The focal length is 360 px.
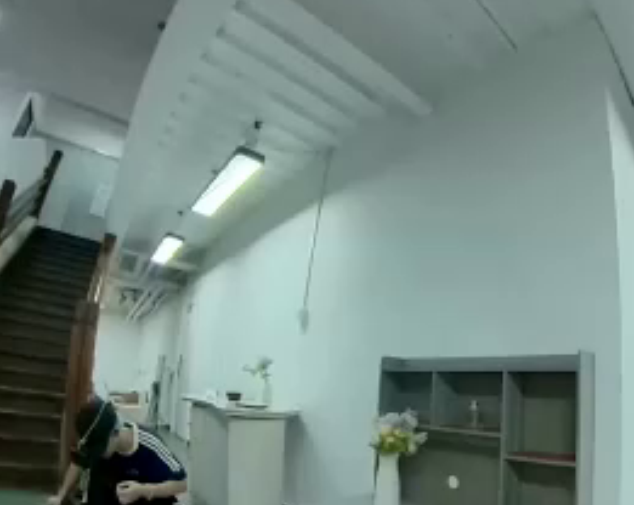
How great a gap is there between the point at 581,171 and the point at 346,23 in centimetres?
127.4

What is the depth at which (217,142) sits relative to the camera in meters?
3.03

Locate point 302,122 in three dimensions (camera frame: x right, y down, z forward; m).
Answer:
(-0.129, -0.872, 2.642)

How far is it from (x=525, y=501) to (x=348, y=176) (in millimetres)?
2108

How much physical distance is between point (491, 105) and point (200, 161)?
2.46 meters

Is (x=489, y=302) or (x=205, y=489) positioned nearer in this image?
(x=489, y=302)

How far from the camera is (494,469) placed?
981 millimetres

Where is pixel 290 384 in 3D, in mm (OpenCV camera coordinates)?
(-202, 812, 2335)

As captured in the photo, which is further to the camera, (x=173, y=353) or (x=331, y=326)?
(x=173, y=353)

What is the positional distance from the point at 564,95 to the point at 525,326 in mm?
974

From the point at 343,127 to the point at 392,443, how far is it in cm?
210.4

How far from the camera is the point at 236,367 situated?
321.1cm

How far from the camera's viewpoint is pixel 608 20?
1241mm

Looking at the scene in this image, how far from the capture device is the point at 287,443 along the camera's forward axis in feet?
7.20

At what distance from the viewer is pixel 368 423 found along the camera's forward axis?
161.1cm

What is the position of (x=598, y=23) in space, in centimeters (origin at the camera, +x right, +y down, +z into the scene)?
(109.7, -113.2, 124.0)

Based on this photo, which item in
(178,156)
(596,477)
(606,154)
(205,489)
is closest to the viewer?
(596,477)

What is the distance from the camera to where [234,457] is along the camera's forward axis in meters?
1.73

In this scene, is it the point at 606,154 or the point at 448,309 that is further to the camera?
the point at 448,309

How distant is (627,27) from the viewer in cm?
121.0

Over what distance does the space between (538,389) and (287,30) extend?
82.21 inches

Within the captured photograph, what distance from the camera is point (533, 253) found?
1120mm

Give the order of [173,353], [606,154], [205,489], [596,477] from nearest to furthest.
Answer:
[596,477] → [606,154] → [205,489] → [173,353]
